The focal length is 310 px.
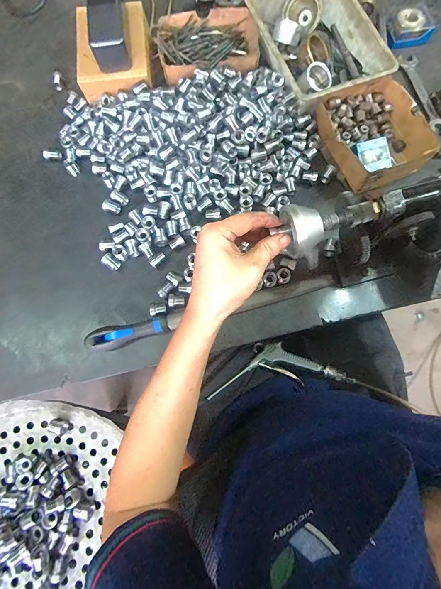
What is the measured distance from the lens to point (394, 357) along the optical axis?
0.572 m

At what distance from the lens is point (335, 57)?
1.777ft

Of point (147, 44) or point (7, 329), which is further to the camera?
point (147, 44)

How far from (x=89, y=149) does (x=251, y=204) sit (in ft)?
0.964

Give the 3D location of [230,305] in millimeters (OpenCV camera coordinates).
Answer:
(9, 9, 277)

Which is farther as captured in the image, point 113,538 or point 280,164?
point 280,164

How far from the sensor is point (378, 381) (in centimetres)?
54.2

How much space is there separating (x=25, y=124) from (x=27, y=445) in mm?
546

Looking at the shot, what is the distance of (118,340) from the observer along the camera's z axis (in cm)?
42.9

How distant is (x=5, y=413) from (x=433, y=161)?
80.1 cm

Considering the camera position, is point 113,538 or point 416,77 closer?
point 113,538

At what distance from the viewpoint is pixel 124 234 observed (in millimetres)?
469

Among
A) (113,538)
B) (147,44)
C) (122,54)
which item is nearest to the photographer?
(113,538)

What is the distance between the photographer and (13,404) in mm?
457

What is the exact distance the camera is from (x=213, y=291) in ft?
0.904

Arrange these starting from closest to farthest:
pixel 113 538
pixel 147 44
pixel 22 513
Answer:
pixel 113 538
pixel 22 513
pixel 147 44

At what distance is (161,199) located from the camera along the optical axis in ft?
1.585

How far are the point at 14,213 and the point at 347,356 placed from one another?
2.053ft

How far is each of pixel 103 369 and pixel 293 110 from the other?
51.3 centimetres

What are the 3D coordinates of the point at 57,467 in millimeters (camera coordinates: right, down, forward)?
(-235, 248, 450)

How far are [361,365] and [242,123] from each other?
1.512 feet

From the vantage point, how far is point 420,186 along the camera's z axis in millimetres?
315

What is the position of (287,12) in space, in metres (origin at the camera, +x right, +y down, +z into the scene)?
(0.123, -0.517, 0.544)
